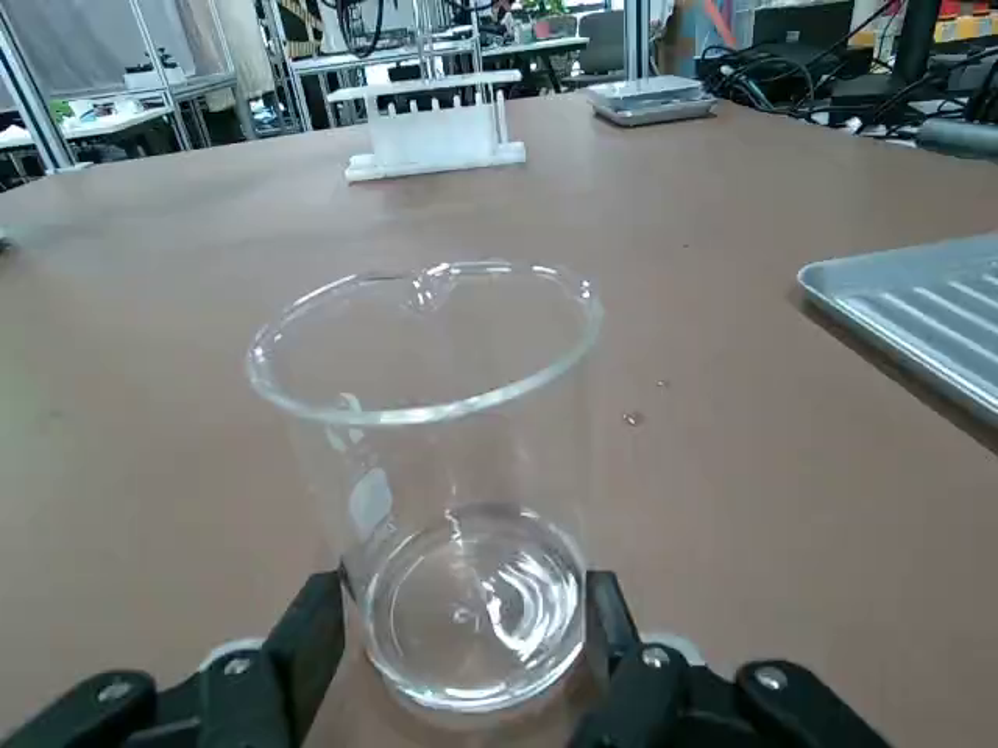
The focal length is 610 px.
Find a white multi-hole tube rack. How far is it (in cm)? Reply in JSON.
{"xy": [462, 136], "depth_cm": 71.9}
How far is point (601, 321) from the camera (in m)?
0.32
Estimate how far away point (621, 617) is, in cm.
12.0
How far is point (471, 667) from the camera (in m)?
0.16
